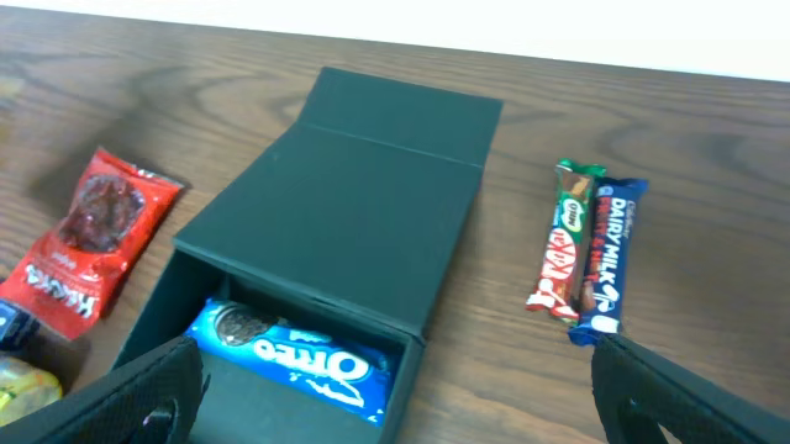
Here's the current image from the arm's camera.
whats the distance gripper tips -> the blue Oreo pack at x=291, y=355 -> Roughly 22.7 cm.
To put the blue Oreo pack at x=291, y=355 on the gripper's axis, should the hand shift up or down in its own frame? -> It's down.
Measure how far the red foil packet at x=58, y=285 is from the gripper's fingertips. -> 42.2 cm away.
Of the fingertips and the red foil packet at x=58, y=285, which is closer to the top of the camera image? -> The red foil packet at x=58, y=285 is closer to the top edge than the fingertips.
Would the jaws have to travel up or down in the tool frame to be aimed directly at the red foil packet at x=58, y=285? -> Shift down.
